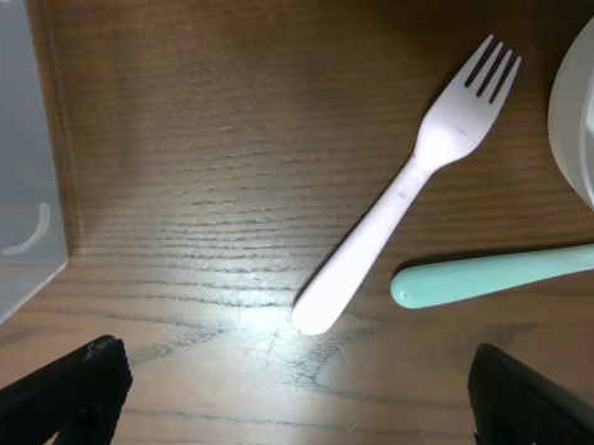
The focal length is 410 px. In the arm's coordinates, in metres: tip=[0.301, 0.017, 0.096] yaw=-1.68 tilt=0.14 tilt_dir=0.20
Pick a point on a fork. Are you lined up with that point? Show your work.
Fork: at (462, 113)
Spot straight below the gripper: (303, 231)
Gap right in the picture ≈ 0.065 m
Gap up in the picture ≈ 0.056 m
Picture right, in the arm's axes = (cos(yaw), sin(yaw)) = (cos(-1.68), sin(-1.68)) = (-0.109, -0.994)
Picture up, in the arm's axes = (-sin(yaw), cos(yaw)) = (0.994, -0.109)
Move = gap right · picture right + gap up · picture up = 0.065 · (-0.109, -0.994) + 0.056 · (0.994, -0.109) = (0.049, -0.071) m
New position = tip + move = (0.301, 0.017) + (0.049, -0.071) = (0.350, -0.054) m
Length of the move = √(0.049² + (-0.071)²) = 0.086 m
Lined up (within 0.02 m)? 0.086 ≥ 0.02, so no
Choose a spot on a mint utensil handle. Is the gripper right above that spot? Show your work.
Mint utensil handle: at (440, 283)
Spot straight below the gripper: (303, 231)
Gap right in the picture ≈ 0.068 m
Gap up in the picture ≈ -0.024 m
Picture right, in the arm's axes = (cos(yaw), sin(yaw)) = (cos(-1.68), sin(-1.68)) = (-0.109, -0.994)
Picture up, in the arm's axes = (-sin(yaw), cos(yaw)) = (0.994, -0.109)
Move = gap right · picture right + gap up · picture up = 0.068 · (-0.109, -0.994) + (-0.024) · (0.994, -0.109) = (-0.031, -0.065) m
New position = tip + move = (0.301, 0.017) + (-0.031, -0.065) = (0.270, -0.048) m
Length of the move = √((-0.031)² + (-0.065)²) = 0.072 m
Lined up (within 0.02 m)? 0.072 ≥ 0.02, so no
